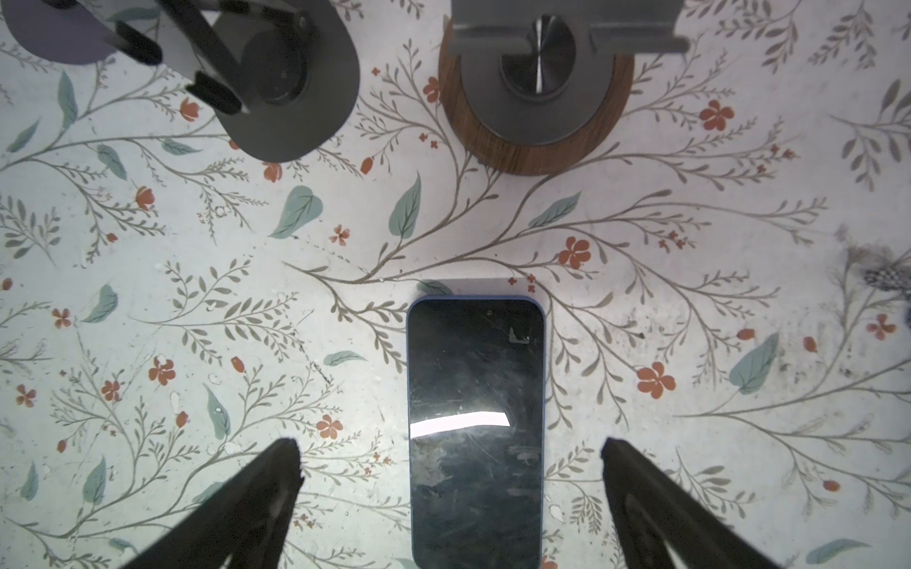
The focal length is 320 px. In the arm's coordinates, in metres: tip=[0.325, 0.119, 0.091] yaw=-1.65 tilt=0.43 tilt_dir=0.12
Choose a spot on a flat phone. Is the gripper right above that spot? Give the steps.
Flat phone: at (476, 428)
Spot straight below the gripper: (465, 377)
Error right in the picture ≈ 0.005 m
Error up in the picture ≈ -0.027 m
Picture right, in the arm's axes = (cos(yaw), sin(yaw)) = (cos(-1.65), sin(-1.65)) = (-0.079, -0.997)
Picture up, in the arm's axes = (-sin(yaw), cos(yaw)) = (0.997, -0.079)
Move = error right × picture right + error up × picture up = 0.005 × (-0.079, -0.997) + (-0.027) × (0.997, -0.079) = (-0.027, -0.003) m
Target = tip + move = (0.325, 0.119) + (-0.027, -0.003) = (0.298, 0.116) m
Distance to move = √((-0.027)² + (-0.003)²) = 0.027 m
Lined up (within 0.02 m)? 0.027 ≥ 0.02, so no
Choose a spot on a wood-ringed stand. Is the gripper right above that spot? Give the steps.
Wood-ringed stand: at (534, 87)
Spot straight below the gripper: (465, 377)
Error right in the picture ≈ 0.032 m
Error up in the picture ≈ 0.133 m
Picture right, in the arm's axes = (cos(yaw), sin(yaw)) = (cos(-1.65), sin(-1.65)) = (-0.079, -0.997)
Picture up, in the arm's axes = (-sin(yaw), cos(yaw)) = (0.997, -0.079)
Move = error right × picture right + error up × picture up = 0.032 × (-0.079, -0.997) + 0.133 × (0.997, -0.079) = (0.130, -0.042) m
Target = tip + move = (0.325, 0.119) + (0.130, -0.042) = (0.455, 0.077) m
Distance to move = √(0.130² + (-0.042)²) = 0.137 m
Lined up (within 0.02 m)? 0.137 ≥ 0.02, so no
